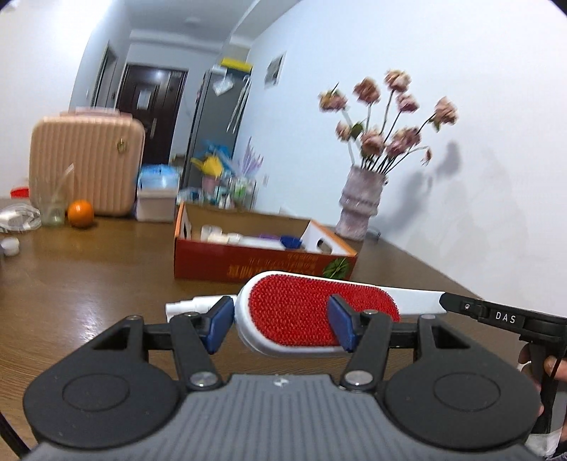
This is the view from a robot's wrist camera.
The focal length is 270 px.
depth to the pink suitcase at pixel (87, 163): 0.47m
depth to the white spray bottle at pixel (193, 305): 0.31m
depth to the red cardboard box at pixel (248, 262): 0.42m
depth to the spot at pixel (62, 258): 0.34m
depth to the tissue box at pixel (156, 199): 0.58m
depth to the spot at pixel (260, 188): 2.26m
